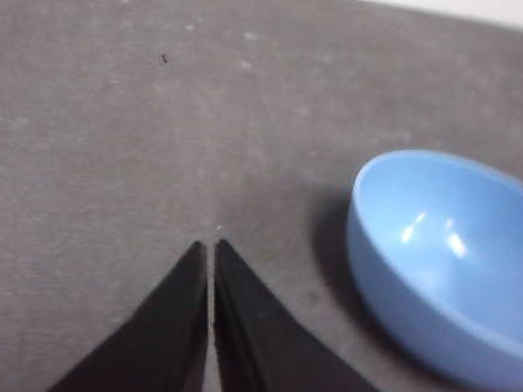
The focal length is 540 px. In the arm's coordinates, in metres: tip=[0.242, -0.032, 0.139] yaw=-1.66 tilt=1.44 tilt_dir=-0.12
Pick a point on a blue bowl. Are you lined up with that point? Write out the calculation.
Blue bowl: pixel (473, 267)
Spot straight below the gripper: below the picture
Gap right in the picture ~ 0.174 m
Gap up in the picture ~ 0.142 m
Picture right, in the arm's axes = (cos(yaw), sin(yaw)) = (cos(-1.66), sin(-1.66)) = (-0.089, -0.996)
Picture up, in the arm's axes = (-sin(yaw), cos(yaw)) = (0.996, -0.089)
Move = gap right * picture right + gap up * picture up = 0.174 * (-0.089, -0.996) + 0.142 * (0.996, -0.089) = (0.126, -0.186) m
Target = tip + move = (0.242, -0.032) + (0.126, -0.186) = (0.368, -0.218) m
Distance to move = sqrt(0.126**2 + (-0.186)**2) = 0.225 m
Lined up (within 0.02 m)? 0.225 >= 0.02, so no
